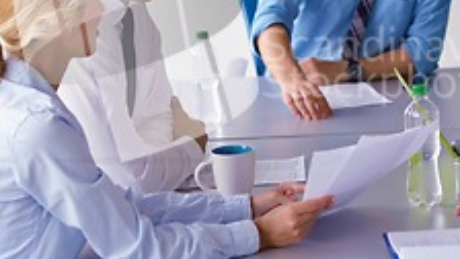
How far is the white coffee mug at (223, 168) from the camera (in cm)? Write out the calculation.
Edge pixels: (194, 171), (255, 171)
Real size ≈ 11.3 cm
Size in the image = 255 - 194 = 61 px
Focal length ≈ 1300 px
Depth = focal length * real size / size in the image = 1300 * 11.3 / 61 = 240.8 cm
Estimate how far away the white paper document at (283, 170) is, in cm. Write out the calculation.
Edge pixels: (255, 173), (306, 168)
Real size ≈ 10.3 cm
Size in the image = sqrt((306 - 255)^2 + (173 - 168)^2) = 51 px
Depth = focal length * real size / size in the image = 1300 * 10.3 / 51 = 262.5 cm
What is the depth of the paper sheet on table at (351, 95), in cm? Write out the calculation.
Edge pixels: (328, 104), (388, 98)
Real size ≈ 15.0 cm
Size in the image = sqrt((388 - 328)^2 + (104 - 98)^2) = 60 px
Depth = focal length * real size / size in the image = 1300 * 15.0 / 60 = 325.0 cm
